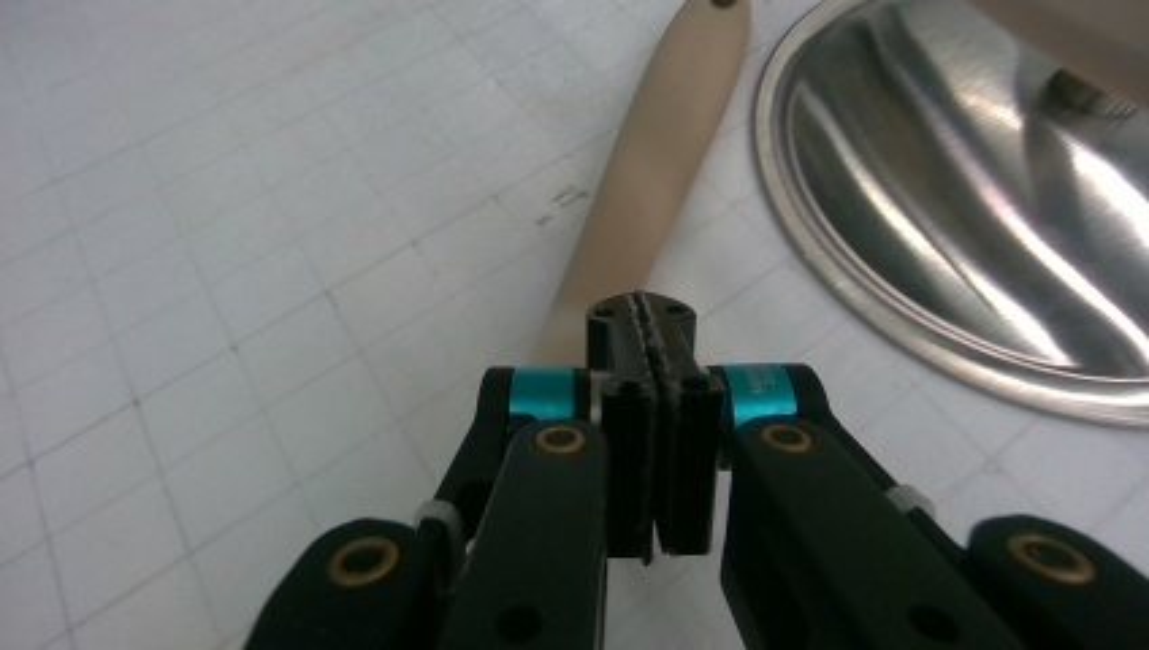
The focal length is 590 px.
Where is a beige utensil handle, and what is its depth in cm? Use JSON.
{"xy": [686, 82], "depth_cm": 14.6}
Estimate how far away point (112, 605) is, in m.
0.115
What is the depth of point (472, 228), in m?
0.149
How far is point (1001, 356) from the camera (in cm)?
12.6
